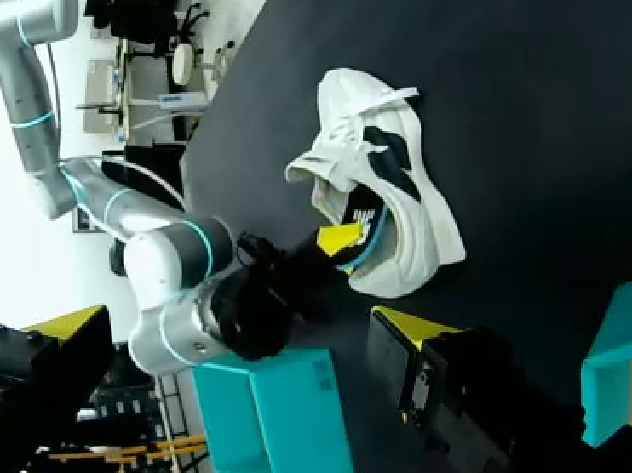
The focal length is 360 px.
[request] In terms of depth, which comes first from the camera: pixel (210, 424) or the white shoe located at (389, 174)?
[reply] The white shoe located at (389, 174) is closest.
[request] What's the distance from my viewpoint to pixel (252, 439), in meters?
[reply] I'd estimate 0.800 meters.
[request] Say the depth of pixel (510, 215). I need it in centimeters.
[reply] Somewhere near 31.2 centimeters.
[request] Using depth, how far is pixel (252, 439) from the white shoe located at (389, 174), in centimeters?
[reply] Best guess: 76.3 centimeters.
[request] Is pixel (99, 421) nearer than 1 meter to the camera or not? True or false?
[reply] false
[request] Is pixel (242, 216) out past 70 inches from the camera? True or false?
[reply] false
